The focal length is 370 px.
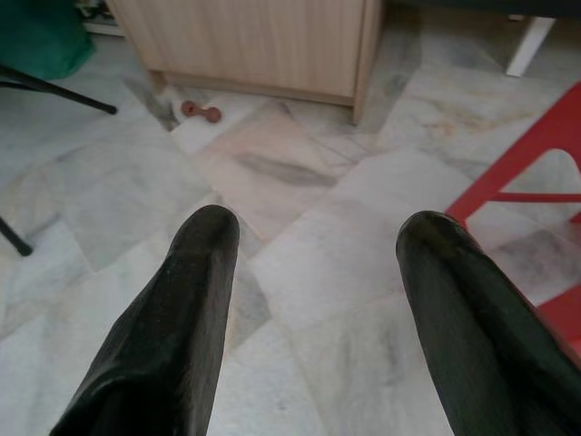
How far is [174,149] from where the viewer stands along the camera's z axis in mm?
949

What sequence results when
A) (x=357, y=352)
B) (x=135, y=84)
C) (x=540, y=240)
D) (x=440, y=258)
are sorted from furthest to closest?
(x=135, y=84)
(x=540, y=240)
(x=357, y=352)
(x=440, y=258)

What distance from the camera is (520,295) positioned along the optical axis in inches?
2.59

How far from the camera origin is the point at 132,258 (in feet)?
2.688

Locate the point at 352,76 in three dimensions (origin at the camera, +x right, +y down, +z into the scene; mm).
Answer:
(131, -314, 815)

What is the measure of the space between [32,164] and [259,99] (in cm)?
62.4

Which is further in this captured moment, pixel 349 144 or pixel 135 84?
pixel 135 84

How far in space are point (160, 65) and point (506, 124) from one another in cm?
89.5

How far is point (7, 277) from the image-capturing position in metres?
0.820

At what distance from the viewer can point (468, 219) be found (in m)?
0.806

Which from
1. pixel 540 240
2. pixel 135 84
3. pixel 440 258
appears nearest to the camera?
pixel 440 258

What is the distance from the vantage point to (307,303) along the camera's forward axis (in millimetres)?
740

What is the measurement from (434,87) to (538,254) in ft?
1.657

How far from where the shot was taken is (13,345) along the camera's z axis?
0.747 metres

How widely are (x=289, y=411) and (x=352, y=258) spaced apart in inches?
12.53

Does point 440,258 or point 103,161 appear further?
point 103,161

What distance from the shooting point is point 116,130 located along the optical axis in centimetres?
99.5

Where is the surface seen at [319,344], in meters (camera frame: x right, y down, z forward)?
(0.049, 0.243, 0.701)

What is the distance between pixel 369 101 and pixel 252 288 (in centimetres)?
58.6

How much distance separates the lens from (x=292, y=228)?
2.699ft

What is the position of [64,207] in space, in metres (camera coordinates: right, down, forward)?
(-0.559, -0.025, 0.891)

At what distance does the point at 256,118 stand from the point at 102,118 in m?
0.438

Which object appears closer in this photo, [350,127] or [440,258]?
[440,258]
